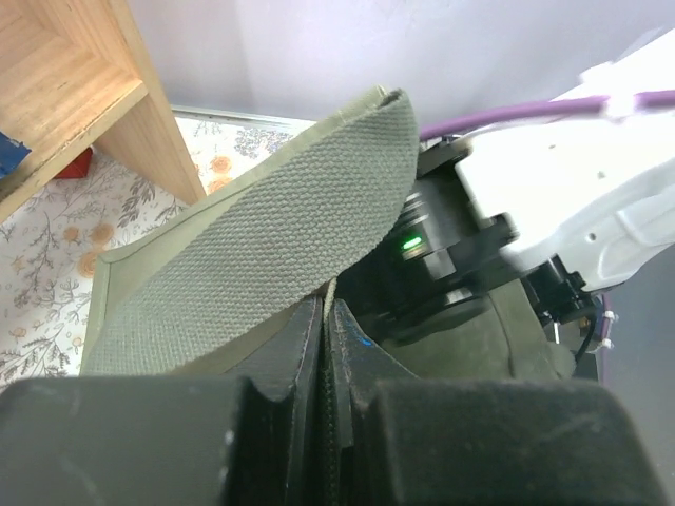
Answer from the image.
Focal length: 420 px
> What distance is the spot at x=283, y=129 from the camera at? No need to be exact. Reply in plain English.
Measured from the camera, the spot at x=283, y=129 is 0.61 metres away.
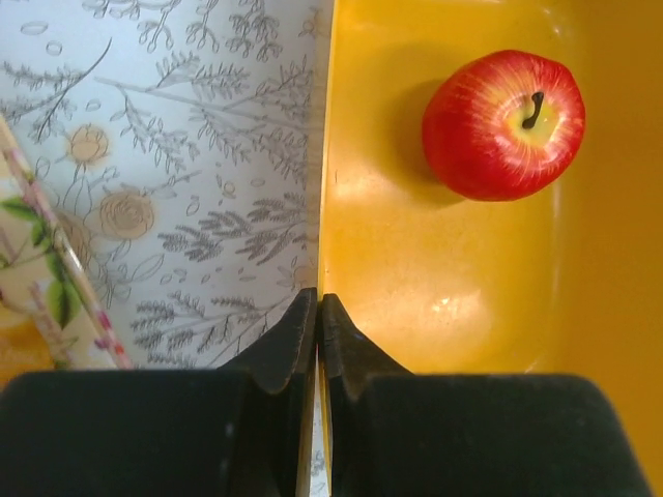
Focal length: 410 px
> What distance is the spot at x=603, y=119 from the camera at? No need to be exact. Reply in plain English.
Measured from the camera, the spot at x=603, y=119 is 0.25 metres away.
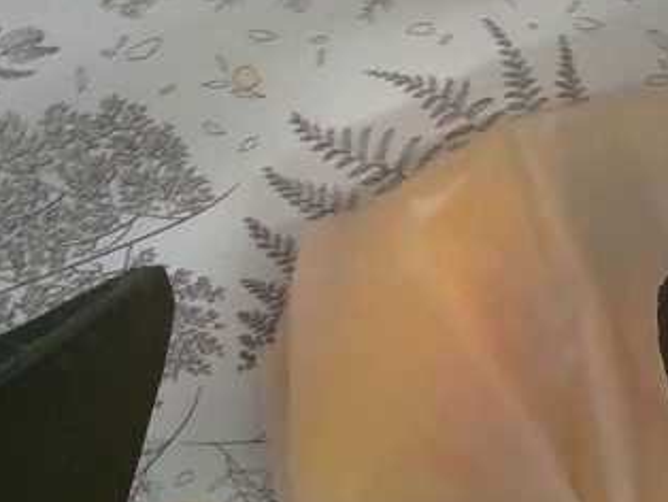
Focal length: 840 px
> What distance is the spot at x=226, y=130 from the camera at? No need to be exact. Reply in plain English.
Measured from the camera, the spot at x=226, y=130 is 0.27 metres away.
